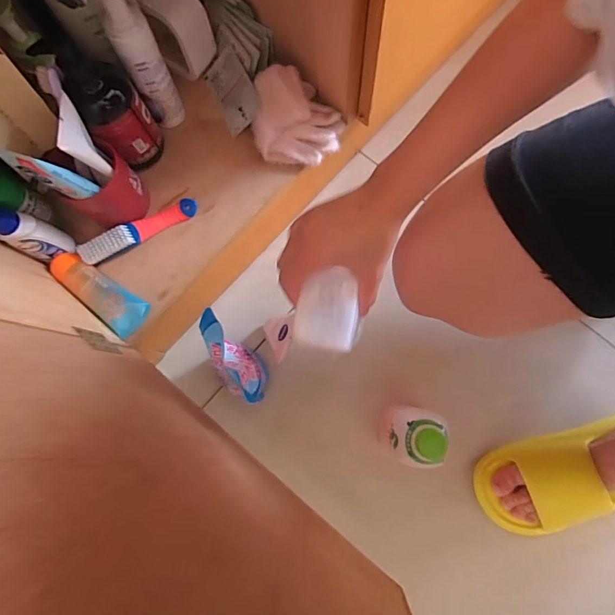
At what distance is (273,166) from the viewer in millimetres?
566

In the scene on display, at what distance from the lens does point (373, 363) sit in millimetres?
632

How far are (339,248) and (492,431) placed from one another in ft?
1.37

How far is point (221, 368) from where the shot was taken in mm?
550

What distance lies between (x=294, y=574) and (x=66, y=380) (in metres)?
0.22

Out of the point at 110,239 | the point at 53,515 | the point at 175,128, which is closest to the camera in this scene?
the point at 53,515

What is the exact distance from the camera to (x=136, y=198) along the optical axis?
1.716 feet

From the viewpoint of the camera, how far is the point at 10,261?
1.520 ft

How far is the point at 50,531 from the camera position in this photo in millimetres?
176

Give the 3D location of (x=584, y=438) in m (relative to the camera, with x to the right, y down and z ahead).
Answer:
(0.381, 0.178, 0.574)

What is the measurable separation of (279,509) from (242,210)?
0.36 meters

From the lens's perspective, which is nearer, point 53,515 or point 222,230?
point 53,515

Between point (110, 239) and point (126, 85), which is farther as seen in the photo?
point (110, 239)

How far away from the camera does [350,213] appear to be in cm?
37.9

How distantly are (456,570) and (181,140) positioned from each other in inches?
28.15

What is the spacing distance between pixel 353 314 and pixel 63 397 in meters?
0.25

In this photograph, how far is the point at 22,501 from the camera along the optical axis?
0.585 ft

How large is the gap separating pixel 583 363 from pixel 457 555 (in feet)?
1.10

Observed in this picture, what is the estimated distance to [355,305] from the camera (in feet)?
1.35

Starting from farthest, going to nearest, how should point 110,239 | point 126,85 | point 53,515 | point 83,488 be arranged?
1. point 110,239
2. point 126,85
3. point 83,488
4. point 53,515

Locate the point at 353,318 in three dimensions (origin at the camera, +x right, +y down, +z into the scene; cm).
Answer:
(4.5, 0.9, 41.3)

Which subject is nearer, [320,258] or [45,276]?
[320,258]

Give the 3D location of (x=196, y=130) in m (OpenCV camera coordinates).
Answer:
(-0.154, -0.248, 0.578)
